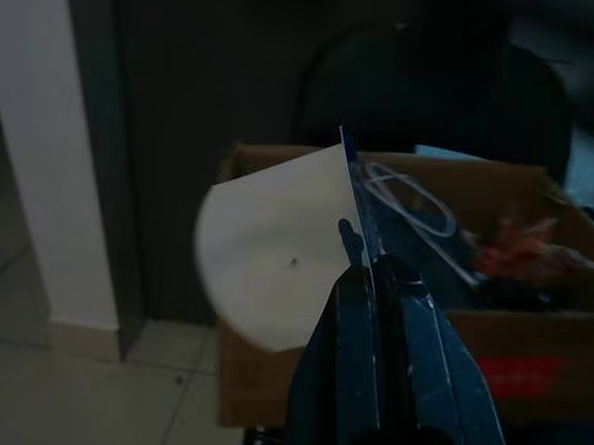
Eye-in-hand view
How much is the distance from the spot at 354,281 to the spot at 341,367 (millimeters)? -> around 20mm
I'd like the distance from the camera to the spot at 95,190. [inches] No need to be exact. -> around 35in
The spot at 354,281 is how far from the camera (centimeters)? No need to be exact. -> around 9cm
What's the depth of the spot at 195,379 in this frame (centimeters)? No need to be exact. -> around 103cm
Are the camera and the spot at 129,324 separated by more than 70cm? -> yes
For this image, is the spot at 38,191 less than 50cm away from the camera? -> no
